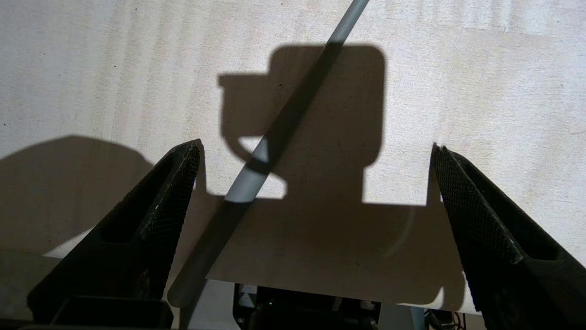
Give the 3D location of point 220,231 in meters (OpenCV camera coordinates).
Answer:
(-0.033, 0.030, 0.140)

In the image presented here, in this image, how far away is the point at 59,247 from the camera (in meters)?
0.147

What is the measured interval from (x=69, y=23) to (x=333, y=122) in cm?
11.3

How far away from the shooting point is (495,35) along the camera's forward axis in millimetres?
118

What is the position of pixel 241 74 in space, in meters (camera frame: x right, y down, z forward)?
(-0.021, -0.036, 0.125)

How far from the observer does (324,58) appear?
12.2cm

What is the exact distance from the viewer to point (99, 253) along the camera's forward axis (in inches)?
2.71

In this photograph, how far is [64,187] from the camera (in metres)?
0.139

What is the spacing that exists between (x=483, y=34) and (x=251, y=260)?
13.4 cm

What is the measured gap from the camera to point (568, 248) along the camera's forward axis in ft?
0.451

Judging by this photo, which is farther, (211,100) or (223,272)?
(223,272)

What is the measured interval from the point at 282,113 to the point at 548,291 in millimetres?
97

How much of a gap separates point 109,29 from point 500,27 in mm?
151

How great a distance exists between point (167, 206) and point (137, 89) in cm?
6.3

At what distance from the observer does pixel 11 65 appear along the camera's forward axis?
127mm

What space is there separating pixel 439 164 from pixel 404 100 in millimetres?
29

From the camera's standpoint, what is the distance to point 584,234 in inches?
5.33

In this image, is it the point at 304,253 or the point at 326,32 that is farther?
the point at 304,253

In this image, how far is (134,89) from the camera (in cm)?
12.8

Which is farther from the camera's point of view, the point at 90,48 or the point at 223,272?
the point at 223,272

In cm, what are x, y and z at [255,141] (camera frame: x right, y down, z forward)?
(-1.6, -1.0, 13.1)
